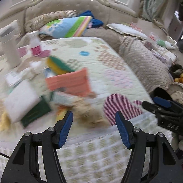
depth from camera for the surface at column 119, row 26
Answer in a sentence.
The surface at column 119, row 26 lies at roughly 1.106 m from the camera.
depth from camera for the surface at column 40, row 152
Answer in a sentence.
The surface at column 40, row 152 lies at roughly 0.125 m from the camera.
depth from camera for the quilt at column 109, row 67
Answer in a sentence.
The quilt at column 109, row 67 lies at roughly 0.313 m from the camera.
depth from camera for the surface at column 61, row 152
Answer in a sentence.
The surface at column 61, row 152 lies at roughly 0.137 m from the camera.
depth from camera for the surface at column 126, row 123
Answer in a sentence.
The surface at column 126, row 123 lies at roughly 0.088 m from the camera.
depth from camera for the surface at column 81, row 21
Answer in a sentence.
The surface at column 81, row 21 lies at roughly 0.762 m from the camera.
